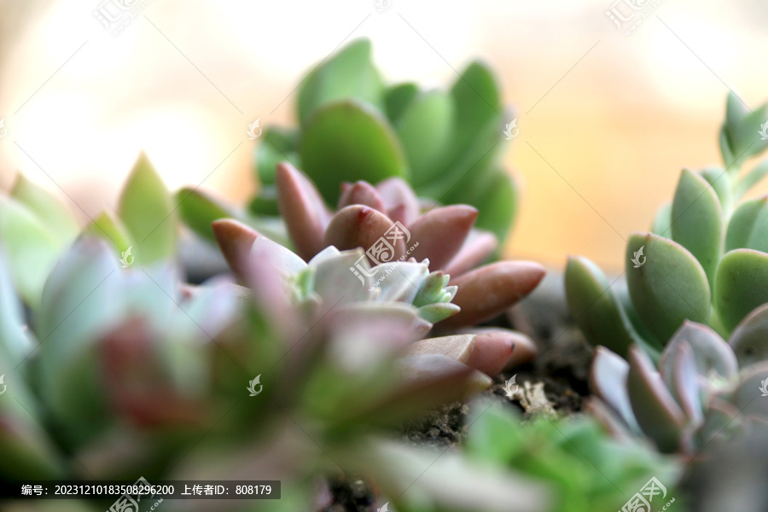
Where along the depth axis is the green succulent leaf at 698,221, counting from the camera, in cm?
approx. 18.0 cm
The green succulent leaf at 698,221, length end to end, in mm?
approx. 22 mm
